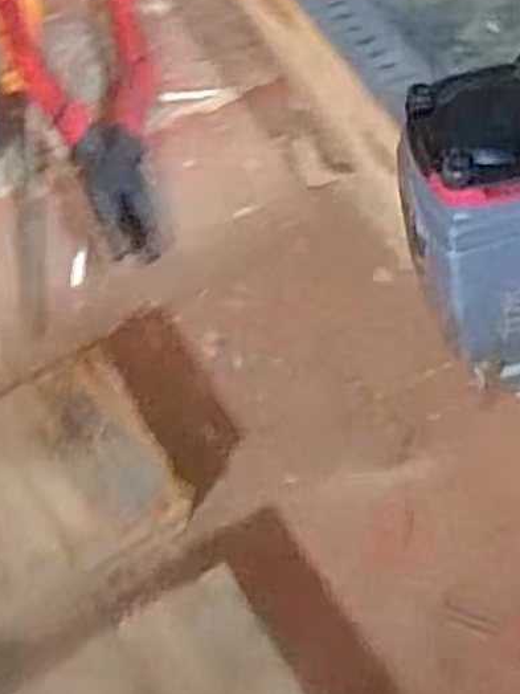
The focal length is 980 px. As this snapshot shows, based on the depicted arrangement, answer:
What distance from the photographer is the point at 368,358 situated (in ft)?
1.599

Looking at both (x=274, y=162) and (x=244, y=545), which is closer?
(x=244, y=545)

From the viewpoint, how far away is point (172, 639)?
38.3 centimetres

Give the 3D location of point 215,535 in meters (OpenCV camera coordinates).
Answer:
(-0.019, 0.079, 0.414)

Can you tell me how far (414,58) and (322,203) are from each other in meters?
0.088

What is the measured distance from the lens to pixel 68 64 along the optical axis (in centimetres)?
55.5

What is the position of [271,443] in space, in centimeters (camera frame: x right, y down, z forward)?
(0.5, 4.4, 45.2)

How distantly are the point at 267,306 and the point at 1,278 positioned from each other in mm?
134

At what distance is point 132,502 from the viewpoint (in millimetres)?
411

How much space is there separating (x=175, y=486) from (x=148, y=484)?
0.038ft

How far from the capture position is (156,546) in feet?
1.329

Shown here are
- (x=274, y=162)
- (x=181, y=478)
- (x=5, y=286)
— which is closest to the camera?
(x=181, y=478)

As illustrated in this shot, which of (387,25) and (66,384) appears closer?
(66,384)

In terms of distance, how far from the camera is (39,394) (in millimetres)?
420

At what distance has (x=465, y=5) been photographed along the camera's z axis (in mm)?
1681

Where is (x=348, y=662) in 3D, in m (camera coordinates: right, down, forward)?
(0.036, 0.131, 0.414)

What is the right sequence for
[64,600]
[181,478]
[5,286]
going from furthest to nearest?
1. [5,286]
2. [181,478]
3. [64,600]

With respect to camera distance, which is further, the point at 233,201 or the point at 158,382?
the point at 233,201

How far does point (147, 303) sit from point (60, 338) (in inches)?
1.80

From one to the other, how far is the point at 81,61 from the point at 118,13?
0.128ft

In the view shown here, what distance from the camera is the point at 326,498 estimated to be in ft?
1.441

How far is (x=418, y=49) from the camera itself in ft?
1.668

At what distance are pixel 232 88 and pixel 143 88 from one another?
51 millimetres
